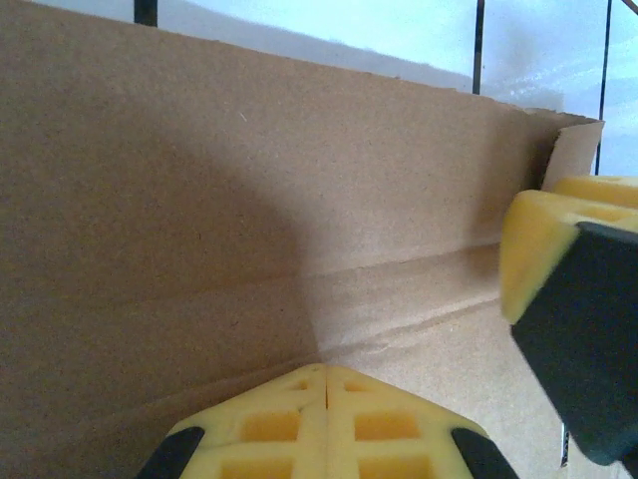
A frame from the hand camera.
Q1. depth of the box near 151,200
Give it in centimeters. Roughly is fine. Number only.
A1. 7

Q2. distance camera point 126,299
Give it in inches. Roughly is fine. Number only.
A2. 3

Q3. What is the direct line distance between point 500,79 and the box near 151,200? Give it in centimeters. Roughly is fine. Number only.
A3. 12

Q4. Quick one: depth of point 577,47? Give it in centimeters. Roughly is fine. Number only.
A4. 16

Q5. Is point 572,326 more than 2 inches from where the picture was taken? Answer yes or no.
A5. Yes.

